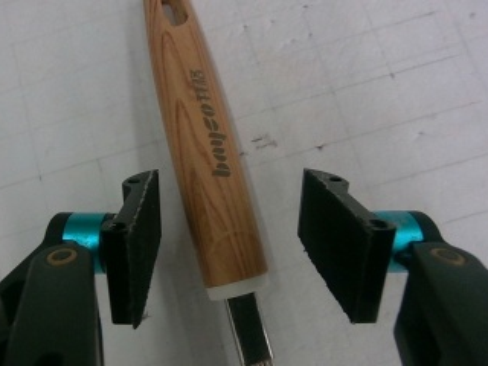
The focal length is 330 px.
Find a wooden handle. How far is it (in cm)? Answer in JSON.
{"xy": [214, 188], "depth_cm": 10.0}
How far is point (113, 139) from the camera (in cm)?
13.0
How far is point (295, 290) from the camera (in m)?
0.117
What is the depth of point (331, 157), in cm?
12.3
